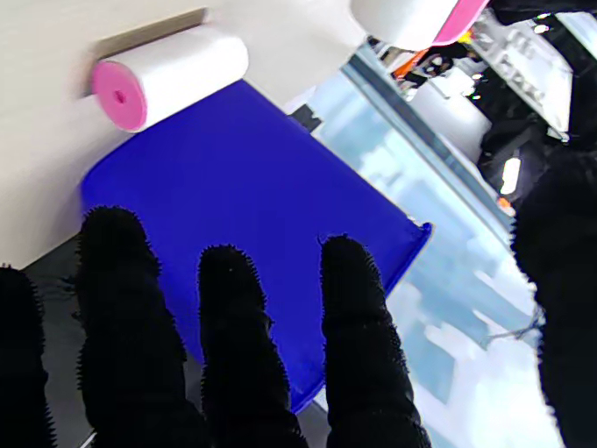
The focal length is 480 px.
For the surface at x=393, y=133 and the surface at x=110, y=204, how much farther from the camera is the first? Give it in m. By about 0.684 meters.
The surface at x=114, y=19 is it farther from camera than the surface at x=372, y=212? (Y/N) N
The surface at x=410, y=253 and the surface at x=41, y=71: which one is nearer to the camera? The surface at x=41, y=71 is nearer.
The surface at x=490, y=213 is how far from the camera? Give it in m. Around 1.037 meters.
Taking depth into account, what's the distance between the surface at x=41, y=71 and the surface at x=114, y=19? Give it in m. About 0.048 meters apart.
